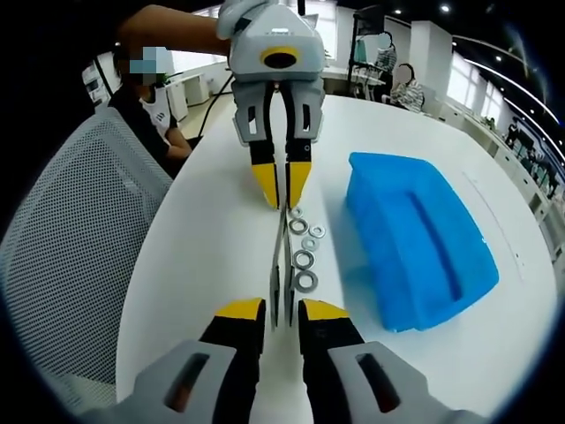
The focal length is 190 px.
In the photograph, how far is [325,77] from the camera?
5.303 feet

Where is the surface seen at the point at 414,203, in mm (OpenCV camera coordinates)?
(167, -15, 197)

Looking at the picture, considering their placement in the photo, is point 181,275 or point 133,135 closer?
point 181,275

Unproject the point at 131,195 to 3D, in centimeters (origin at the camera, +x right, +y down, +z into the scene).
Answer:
(-19.8, -2.6, 18.0)

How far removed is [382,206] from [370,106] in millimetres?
571

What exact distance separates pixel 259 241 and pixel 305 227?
0.147 ft

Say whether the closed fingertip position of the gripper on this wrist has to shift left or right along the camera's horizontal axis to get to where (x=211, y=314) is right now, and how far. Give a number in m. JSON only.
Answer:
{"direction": "left", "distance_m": 0.060}

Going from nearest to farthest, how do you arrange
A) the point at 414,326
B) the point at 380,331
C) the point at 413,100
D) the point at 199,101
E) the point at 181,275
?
the point at 414,326 → the point at 380,331 → the point at 181,275 → the point at 413,100 → the point at 199,101

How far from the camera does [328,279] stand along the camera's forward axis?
0.143 meters

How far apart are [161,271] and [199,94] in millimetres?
4264

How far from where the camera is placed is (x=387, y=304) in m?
0.110

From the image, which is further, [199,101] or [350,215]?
[199,101]

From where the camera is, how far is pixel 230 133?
325 millimetres

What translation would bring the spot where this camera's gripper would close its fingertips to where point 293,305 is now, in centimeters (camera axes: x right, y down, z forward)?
(0.3, 0.6, 0.4)

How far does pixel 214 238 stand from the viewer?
169 mm

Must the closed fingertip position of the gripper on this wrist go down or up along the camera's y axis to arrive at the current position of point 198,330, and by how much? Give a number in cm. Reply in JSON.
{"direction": "down", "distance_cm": 2.6}

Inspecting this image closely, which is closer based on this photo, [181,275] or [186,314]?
[186,314]

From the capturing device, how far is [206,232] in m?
0.173

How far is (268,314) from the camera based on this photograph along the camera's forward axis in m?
0.125

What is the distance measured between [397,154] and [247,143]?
28.0 cm

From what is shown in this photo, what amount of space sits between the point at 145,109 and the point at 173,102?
2776 millimetres

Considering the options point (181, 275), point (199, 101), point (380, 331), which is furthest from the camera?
point (199, 101)

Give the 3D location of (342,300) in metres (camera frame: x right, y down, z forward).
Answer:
(0.045, 0.067, 0.130)

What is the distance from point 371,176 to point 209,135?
0.306 meters

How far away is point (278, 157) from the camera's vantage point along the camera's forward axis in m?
0.262

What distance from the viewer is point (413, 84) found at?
1.279 metres

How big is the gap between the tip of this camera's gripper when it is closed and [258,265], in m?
0.042
